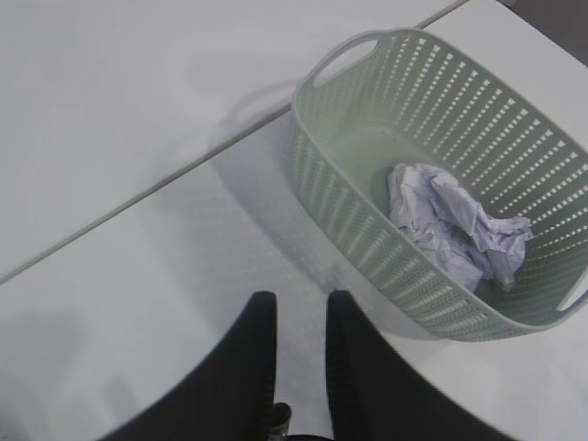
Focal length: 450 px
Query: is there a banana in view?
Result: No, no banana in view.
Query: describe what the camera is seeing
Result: A pale green basket with a crumpled, light purplish-grey item inside sits on a white surface, with dark gripper fingers at the bottom edge.
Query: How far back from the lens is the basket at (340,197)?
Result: 27.6 cm
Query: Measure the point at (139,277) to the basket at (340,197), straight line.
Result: 14.7 cm
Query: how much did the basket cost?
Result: Can't tell from the photo.
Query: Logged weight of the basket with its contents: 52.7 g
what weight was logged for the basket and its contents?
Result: The logged weight is 52.7 g.
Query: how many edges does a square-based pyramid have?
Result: 8 edges
